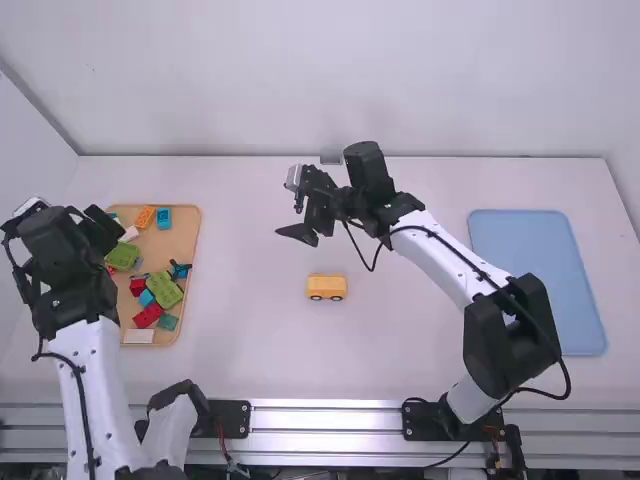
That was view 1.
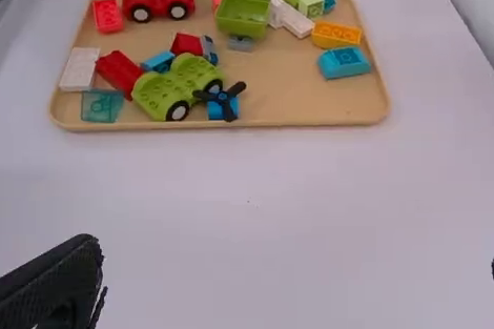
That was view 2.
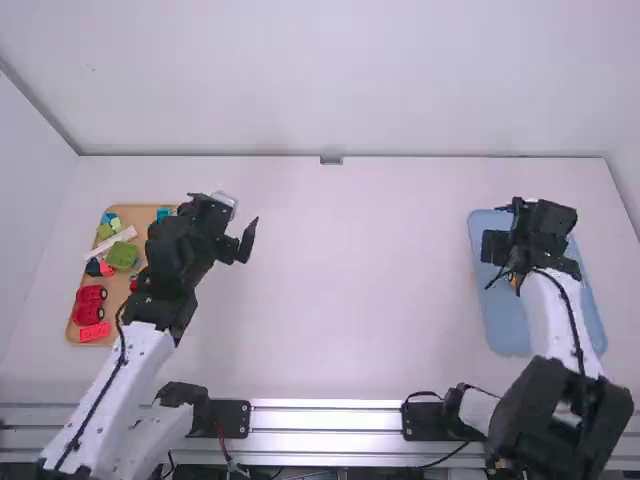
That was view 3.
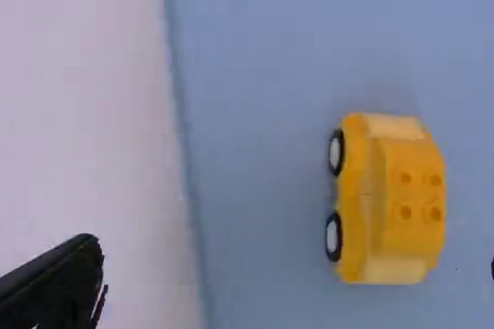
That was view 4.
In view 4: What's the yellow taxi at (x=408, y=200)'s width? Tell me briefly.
About 2.4 inches across.
